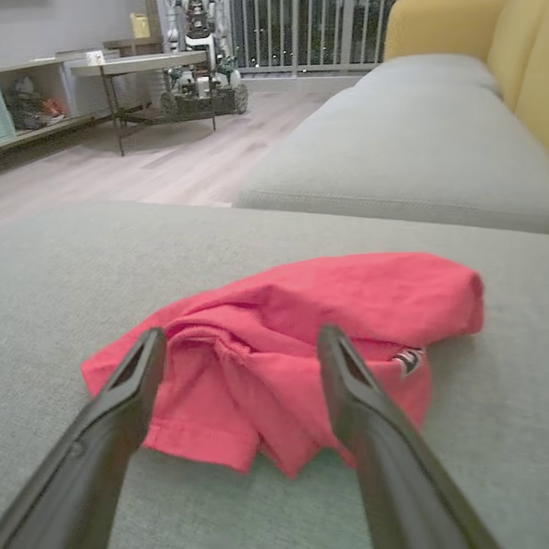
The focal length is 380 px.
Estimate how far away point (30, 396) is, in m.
0.25
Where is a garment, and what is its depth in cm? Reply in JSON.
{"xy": [296, 335], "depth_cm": 19.4}
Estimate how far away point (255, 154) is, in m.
1.87
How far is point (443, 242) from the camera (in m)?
0.36
